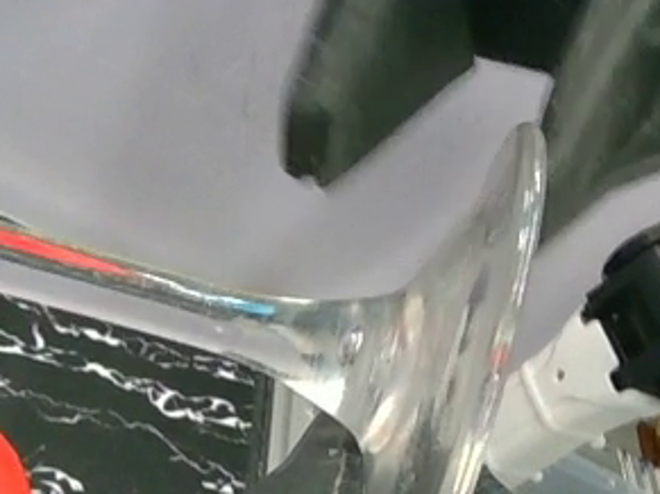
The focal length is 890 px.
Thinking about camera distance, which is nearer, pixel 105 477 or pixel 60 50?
pixel 105 477

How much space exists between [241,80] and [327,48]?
0.591 meters

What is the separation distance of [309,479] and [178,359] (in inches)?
26.64

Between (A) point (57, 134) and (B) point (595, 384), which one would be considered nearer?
(B) point (595, 384)

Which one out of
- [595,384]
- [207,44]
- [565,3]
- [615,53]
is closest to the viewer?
[615,53]

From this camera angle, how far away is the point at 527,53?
193 millimetres

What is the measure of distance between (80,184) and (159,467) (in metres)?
0.257

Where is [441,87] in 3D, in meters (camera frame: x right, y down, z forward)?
(0.022, -0.032, 0.178)

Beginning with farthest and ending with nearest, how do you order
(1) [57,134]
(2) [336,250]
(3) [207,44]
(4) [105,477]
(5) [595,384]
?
(2) [336,250], (1) [57,134], (3) [207,44], (4) [105,477], (5) [595,384]

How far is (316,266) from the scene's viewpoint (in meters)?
0.848

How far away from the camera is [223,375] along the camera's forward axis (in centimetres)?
78.2

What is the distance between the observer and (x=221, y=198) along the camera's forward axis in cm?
79.2

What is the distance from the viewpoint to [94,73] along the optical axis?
0.711 meters

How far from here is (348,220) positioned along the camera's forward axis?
0.808 metres

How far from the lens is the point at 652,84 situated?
148 mm

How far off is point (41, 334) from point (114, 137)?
0.171 metres

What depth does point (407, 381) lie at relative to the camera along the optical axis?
0.356 feet

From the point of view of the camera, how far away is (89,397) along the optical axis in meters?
0.685

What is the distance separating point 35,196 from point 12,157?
0.037 meters

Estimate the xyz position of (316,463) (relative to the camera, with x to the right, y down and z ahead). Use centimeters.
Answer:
(-0.2, 2.7, 10.8)

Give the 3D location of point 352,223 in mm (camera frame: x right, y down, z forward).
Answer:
(22, -21, 810)

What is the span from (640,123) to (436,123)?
593 mm

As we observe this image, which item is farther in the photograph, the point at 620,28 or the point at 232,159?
the point at 232,159
